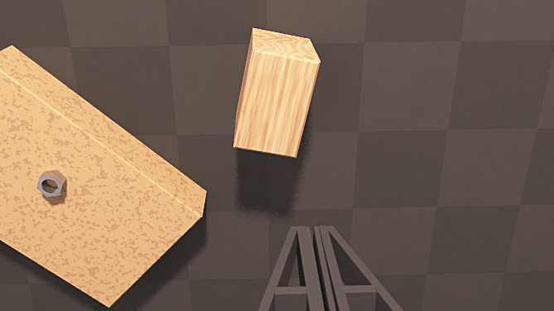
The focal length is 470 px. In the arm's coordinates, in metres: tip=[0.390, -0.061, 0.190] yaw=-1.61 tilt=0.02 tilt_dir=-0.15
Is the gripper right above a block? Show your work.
Block: at (275, 93)
Where the gripper would land: (286, 104)
Offset right in the picture ≈ -0.005 m
Offset up in the picture ≈ 0.007 m
Picture right, in the arm's axes = (cos(yaw), sin(yaw)) = (cos(-1.61), sin(-1.61)) = (-0.039, -0.999)
Picture up, in the arm's axes = (-sin(yaw), cos(yaw)) = (0.999, -0.039)
Move = offset right * picture right + offset up * picture up = -0.005 * (-0.039, -0.999) + 0.007 * (0.999, -0.039) = (0.007, 0.005) m
New position = tip + move = (0.390, -0.061) + (0.007, 0.005) = (0.397, -0.056) m
Length of the move = sqrt(0.007^2 + 0.005^2) = 0.009 m
Lined up (within 0.02 m)? 0.009 < 0.02, so yes
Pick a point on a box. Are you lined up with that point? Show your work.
Box: at (71, 137)
Where the gripper would land: (286, 104)
Offset right in the picture ≈ -0.116 m
Offset up in the picture ≈ -0.025 m
Picture right, in the arm's axes = (cos(yaw), sin(yaw)) = (cos(-1.61), sin(-1.61)) = (-0.039, -0.999)
Picture up, in the arm's axes = (-sin(yaw), cos(yaw)) = (0.999, -0.039)
Move = offset right * picture right + offset up * picture up = -0.116 * (-0.039, -0.999) + (-0.025) * (0.999, -0.039) = (-0.020, 0.117) m
New position = tip + move = (0.390, -0.061) + (-0.020, 0.117) = (0.370, 0.056) m
Length of the move = sqrt((-0.020)^2 + 0.117^2) = 0.119 m
Lined up (within 0.02 m)? 0.119 >= 0.02, so no
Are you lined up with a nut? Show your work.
Nut: at (49, 188)
Where the gripper would land: (286, 104)
Offset right in the picture ≈ -0.132 m
Offset up in the picture ≈ -0.055 m
Picture right, in the arm's axes = (cos(yaw), sin(yaw)) = (cos(-1.61), sin(-1.61)) = (-0.039, -0.999)
Picture up, in the arm's axes = (-sin(yaw), cos(yaw)) = (0.999, -0.039)
Move = offset right * picture right + offset up * picture up = -0.132 * (-0.039, -0.999) + (-0.055) * (0.999, -0.039) = (-0.050, 0.134) m
New position = tip + move = (0.390, -0.061) + (-0.050, 0.134) = (0.340, 0.073) m
Length of the move = sqrt((-0.050)^2 + 0.134^2) = 0.143 m
Lined up (within 0.02 m)? 0.143 >= 0.02, so no
